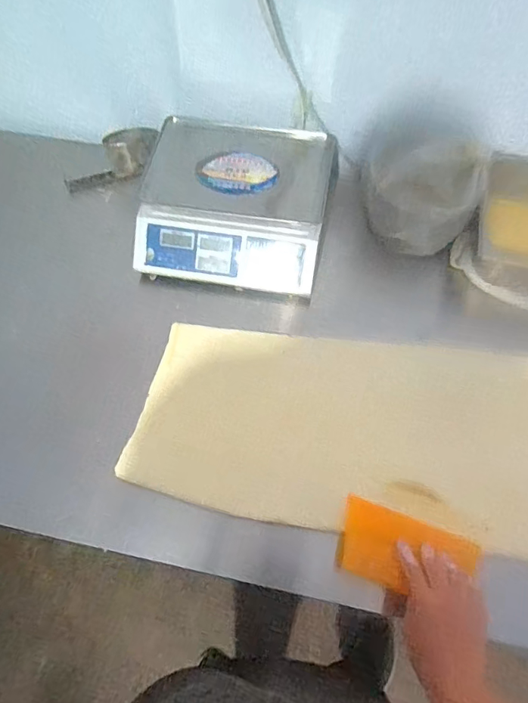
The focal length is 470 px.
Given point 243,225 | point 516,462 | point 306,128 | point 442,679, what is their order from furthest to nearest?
point 306,128 → point 243,225 → point 516,462 → point 442,679

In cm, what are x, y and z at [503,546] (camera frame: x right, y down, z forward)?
(35.9, 29.3, 70.4)

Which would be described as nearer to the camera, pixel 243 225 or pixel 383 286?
pixel 243 225

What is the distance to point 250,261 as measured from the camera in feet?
2.828

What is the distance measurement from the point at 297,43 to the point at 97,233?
0.556 metres

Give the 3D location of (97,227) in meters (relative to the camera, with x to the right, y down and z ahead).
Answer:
(-0.368, -0.276, 1.040)

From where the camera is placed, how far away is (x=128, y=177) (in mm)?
1006

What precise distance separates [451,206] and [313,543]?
2.342 feet

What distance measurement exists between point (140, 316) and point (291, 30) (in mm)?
585

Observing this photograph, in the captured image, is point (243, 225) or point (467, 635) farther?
point (243, 225)

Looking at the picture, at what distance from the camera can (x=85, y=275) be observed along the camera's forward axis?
105.3cm

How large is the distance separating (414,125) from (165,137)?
0.501 meters

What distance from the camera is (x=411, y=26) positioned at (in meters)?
0.841

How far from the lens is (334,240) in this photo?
3.283 ft

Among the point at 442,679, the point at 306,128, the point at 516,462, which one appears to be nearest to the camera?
the point at 442,679

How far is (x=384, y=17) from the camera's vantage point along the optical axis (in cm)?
82.1

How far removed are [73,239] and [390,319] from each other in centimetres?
71.7

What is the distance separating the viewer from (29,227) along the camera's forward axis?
1.012 meters

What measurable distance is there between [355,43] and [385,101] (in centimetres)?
12.7

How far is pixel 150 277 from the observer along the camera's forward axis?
895 mm

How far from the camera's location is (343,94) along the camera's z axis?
903 millimetres

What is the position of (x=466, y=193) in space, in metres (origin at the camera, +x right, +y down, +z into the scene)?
(0.361, -0.282, 0.838)
